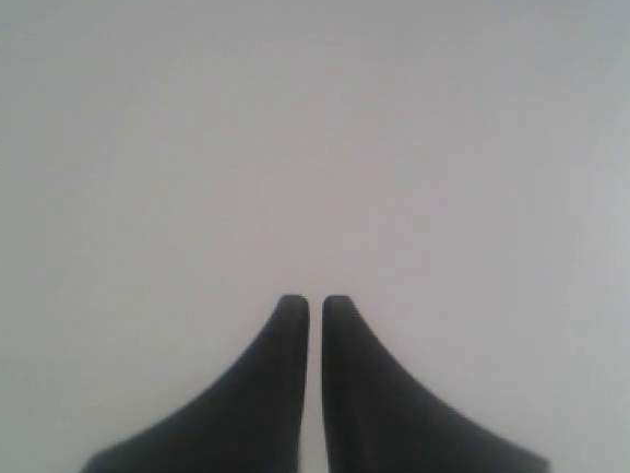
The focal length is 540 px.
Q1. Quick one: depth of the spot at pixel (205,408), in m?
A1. 0.076 metres

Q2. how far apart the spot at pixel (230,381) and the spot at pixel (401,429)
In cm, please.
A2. 3.0 centimetres

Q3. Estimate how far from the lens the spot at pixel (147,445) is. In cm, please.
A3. 6.4 centimetres

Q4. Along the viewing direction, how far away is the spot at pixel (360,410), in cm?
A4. 7.5 centimetres

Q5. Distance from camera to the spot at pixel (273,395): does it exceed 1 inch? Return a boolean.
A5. true

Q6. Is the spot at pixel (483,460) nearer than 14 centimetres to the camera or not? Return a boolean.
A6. true

